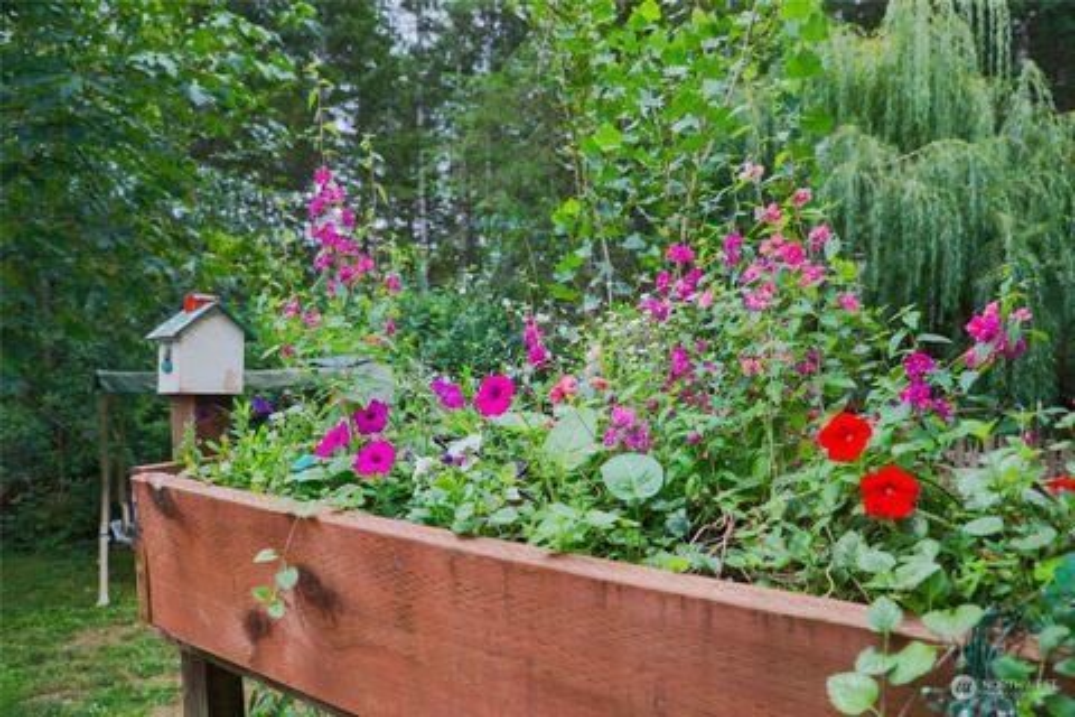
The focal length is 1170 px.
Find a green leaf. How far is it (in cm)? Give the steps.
Pixel: (952, 621)
Edge pixels: (926, 626), (984, 612)
Size in the image = √((984 − 926)² + (626 − 612)²) = 60 px
Real size ≈ 5.7 cm
Distance from the camera = focal length × real size ÷ size in the image = 1170 × 5.7 ÷ 60 = 111.2 cm
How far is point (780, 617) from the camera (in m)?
1.173
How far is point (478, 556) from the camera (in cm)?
135.1
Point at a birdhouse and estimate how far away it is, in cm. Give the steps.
Pixel: (200, 350)
Edge pixels: (191, 393), (211, 296)
Size in the image = √((211 − 191)² + (393 − 296)²) = 99 px
Real size ≈ 17.6 cm
Distance from the camera = focal length × real size ÷ size in the image = 1170 × 17.6 ÷ 99 = 208.0 cm
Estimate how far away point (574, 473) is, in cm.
149.3
